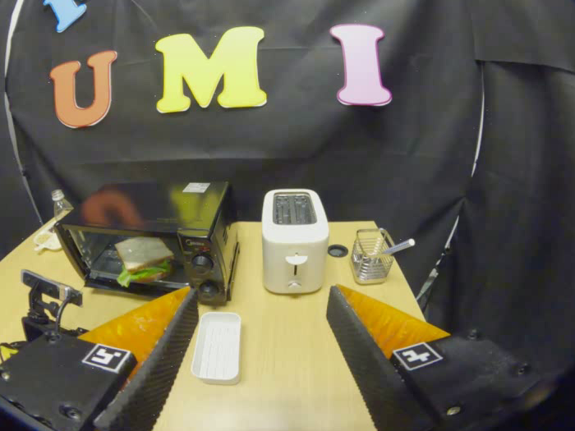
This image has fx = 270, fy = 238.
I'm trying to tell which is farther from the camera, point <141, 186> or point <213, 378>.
Point <141, 186> is more distant.
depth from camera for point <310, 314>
I'd say 47 cm.
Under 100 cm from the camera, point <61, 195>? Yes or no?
yes
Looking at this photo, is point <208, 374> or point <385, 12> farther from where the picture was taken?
Point <385, 12> is the farther one.
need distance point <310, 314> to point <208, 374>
I'd say 23 cm.
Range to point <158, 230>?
39 cm from the camera.
